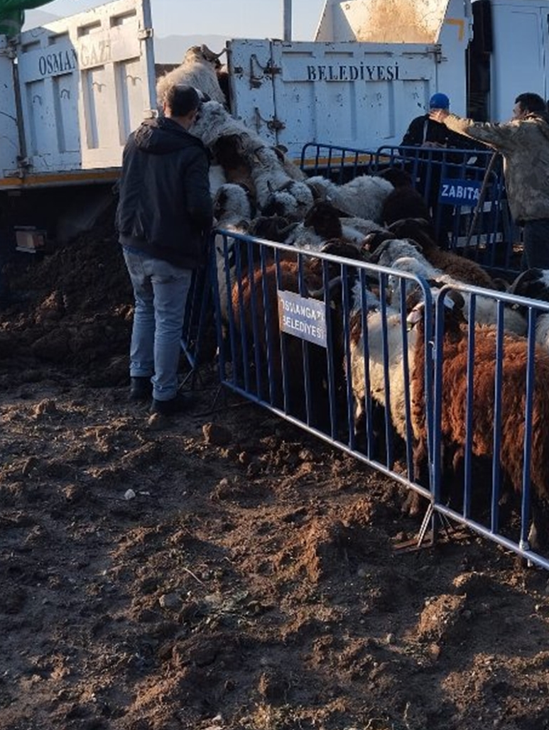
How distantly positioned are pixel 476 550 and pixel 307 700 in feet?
4.29

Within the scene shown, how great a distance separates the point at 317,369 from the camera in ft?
18.8

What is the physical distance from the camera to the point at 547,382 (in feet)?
13.1

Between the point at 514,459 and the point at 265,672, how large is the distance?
147 centimetres

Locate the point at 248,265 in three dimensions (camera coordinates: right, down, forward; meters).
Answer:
(-0.18, -0.67, 6.13)

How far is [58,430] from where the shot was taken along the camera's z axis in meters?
6.01

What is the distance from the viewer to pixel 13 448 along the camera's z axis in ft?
18.8

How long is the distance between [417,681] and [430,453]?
123 centimetres

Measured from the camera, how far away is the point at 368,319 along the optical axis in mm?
5071

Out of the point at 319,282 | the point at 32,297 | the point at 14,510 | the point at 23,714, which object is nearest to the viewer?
the point at 23,714

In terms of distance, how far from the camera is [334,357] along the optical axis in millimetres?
5424

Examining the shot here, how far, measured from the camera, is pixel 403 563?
4.24m

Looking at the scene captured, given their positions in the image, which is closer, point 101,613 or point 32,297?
point 101,613

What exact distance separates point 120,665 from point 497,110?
963 centimetres

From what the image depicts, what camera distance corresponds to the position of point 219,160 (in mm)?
7555

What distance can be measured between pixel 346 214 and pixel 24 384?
288 centimetres

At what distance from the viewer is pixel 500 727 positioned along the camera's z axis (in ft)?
10.3

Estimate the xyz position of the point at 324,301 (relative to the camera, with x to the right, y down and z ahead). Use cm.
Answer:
(27, -35, 493)

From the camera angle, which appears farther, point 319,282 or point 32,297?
point 32,297

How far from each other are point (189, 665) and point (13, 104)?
692cm

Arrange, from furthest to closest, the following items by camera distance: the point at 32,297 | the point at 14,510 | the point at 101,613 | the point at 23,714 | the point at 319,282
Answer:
the point at 32,297 → the point at 319,282 → the point at 14,510 → the point at 101,613 → the point at 23,714

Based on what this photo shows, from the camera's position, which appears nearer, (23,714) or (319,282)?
(23,714)

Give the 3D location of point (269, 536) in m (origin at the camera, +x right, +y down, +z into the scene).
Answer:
(-0.02, 0.83, 4.52)
